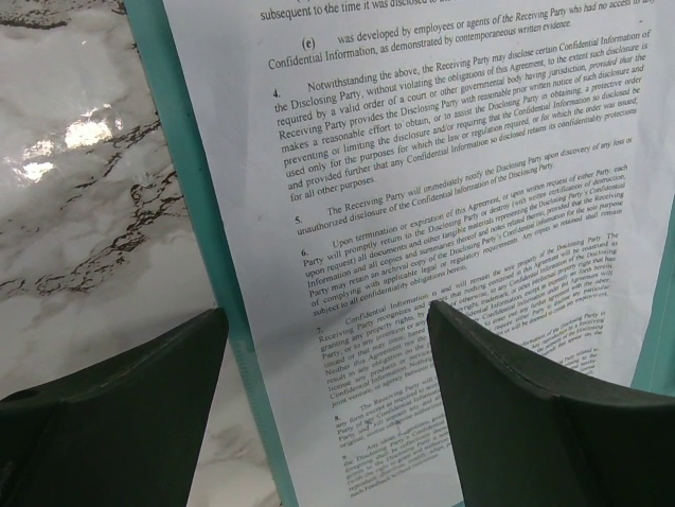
What's the z-distance of pixel 157,438 from the camera?
Options: 17.8 centimetres | 9.4 centimetres | 64.6 centimetres | 33.9 centimetres
9.4 centimetres

What's the z-distance of pixel 242,387 from the camera?
Options: 16.6 centimetres | 27.5 centimetres | 10.0 centimetres | 6.1 centimetres
16.6 centimetres

What's the z-distance of pixel 288,414 from the camera?
Options: 2.1 centimetres | 17.9 centimetres | 4.3 centimetres | 8.8 centimetres
17.9 centimetres

What's the z-distance of pixel 213,457 from the camera?
Options: 17.2 centimetres | 37.0 centimetres
17.2 centimetres

What's the z-distance of pixel 148,409 from the camera?
Options: 1.0 centimetres | 8.9 centimetres | 2.1 centimetres | 4.3 centimetres
8.9 centimetres

What's the z-distance of pixel 171,66 from the camera?
Options: 22.6 centimetres | 3.7 centimetres | 12.4 centimetres | 6.8 centimetres
12.4 centimetres

Let me know whether pixel 292,25 is farther from the camera than 33 centimetres.
Options: No | Yes
No

For the log: distance between pixel 242,387 and pixel 213,457?
Options: 3.5 centimetres | 2.3 centimetres
3.5 centimetres

